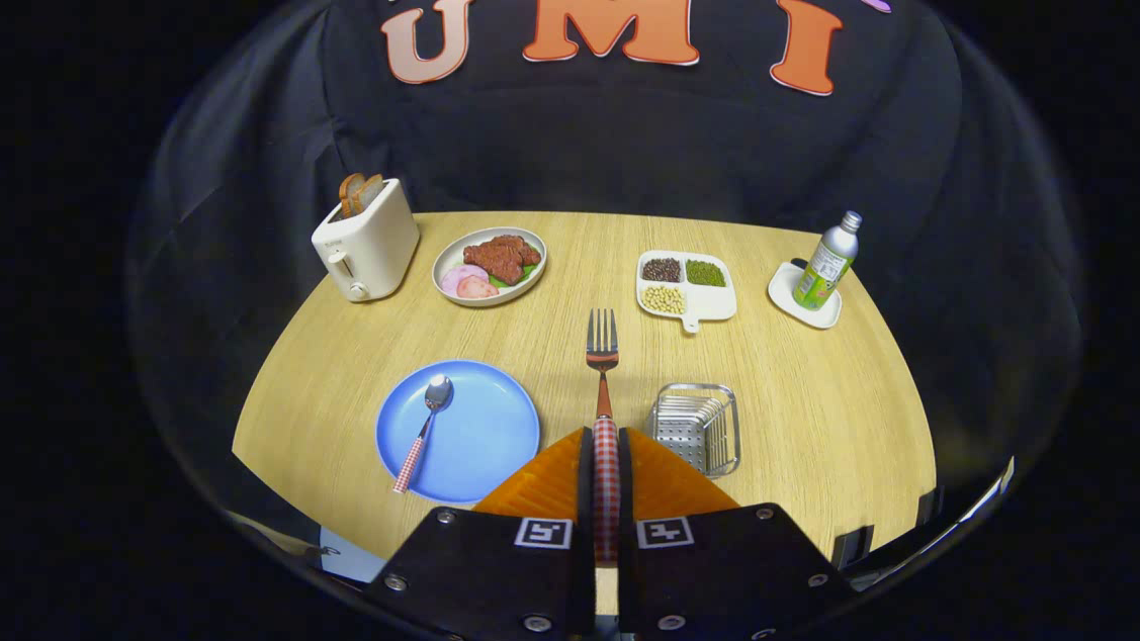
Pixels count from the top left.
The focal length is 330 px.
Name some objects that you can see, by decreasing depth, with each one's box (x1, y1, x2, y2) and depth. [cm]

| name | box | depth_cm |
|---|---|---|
| white divided dish | [768, 262, 843, 329] | 49.7 |
| white divided dish | [635, 250, 736, 334] | 45.8 |
| white toaster | [311, 179, 420, 302] | 41.1 |
| green silver bottle | [793, 210, 862, 310] | 35.9 |
| spoon | [393, 374, 452, 493] | 34.3 |
| blue plate | [376, 360, 540, 505] | 32.4 |
| metal wire basket | [646, 383, 740, 478] | 32.2 |

